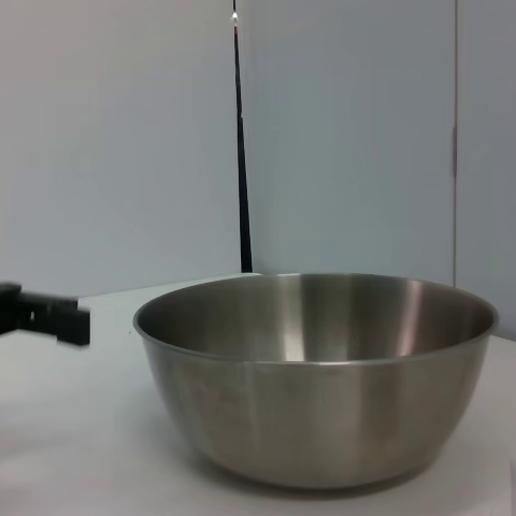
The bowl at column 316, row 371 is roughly 18.4 centimetres across.
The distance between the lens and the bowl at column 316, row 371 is 32.4 centimetres.
